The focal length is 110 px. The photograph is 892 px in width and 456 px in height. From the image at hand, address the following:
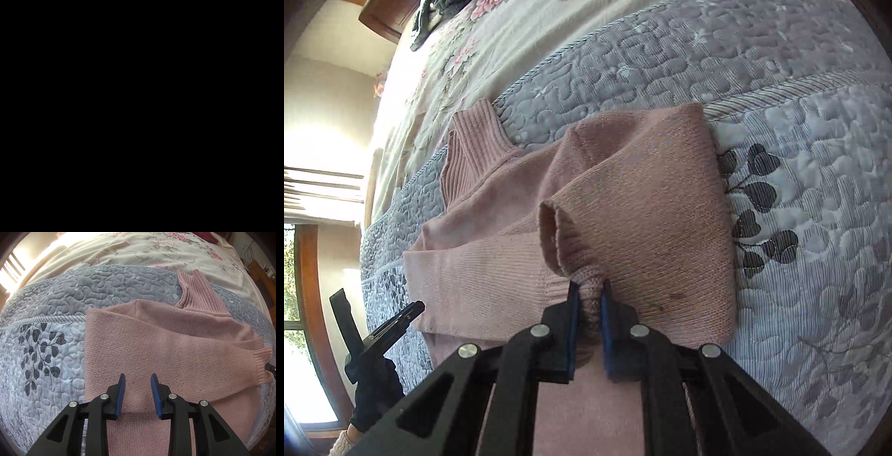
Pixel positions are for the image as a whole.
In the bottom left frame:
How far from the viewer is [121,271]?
7.83 inches

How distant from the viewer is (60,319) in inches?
6.45

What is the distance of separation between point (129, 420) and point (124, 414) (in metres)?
0.01

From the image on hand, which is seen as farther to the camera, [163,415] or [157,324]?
[157,324]

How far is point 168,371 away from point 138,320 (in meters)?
0.09

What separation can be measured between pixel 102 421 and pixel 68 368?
13.5 cm

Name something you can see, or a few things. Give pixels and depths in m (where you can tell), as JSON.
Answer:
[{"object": "cream floral bedspread", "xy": [146, 250]}, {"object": "pink knit sweater", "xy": [172, 342], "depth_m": 0.174}, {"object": "grey-blue quilted coverlet", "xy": [51, 352], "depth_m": 0.149}, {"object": "ribbed turtleneck collar", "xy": [198, 290], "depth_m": 0.204}]

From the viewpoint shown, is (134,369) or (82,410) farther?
(134,369)

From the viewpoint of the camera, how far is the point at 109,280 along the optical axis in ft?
0.64

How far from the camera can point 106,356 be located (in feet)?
0.48

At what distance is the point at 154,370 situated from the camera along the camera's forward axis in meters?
0.15

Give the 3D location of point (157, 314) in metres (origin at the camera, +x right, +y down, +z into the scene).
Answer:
(0.037, -0.063, 0.185)

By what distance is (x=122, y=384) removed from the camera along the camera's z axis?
10.5 cm

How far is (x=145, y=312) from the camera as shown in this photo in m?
0.18

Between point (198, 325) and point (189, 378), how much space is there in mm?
107

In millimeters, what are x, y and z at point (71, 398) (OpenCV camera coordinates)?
(-112, 82, 139)

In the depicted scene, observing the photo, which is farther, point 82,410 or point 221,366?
point 221,366

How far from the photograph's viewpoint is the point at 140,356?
15.6 centimetres
